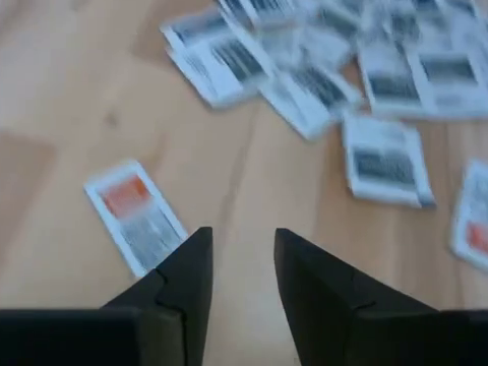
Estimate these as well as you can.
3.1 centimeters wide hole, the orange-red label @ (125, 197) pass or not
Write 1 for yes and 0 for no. 1
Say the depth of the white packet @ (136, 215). 16.3 centimeters.
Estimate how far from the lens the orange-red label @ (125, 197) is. 16.6 centimeters.
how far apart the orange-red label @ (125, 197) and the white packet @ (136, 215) 1.1 centimeters.
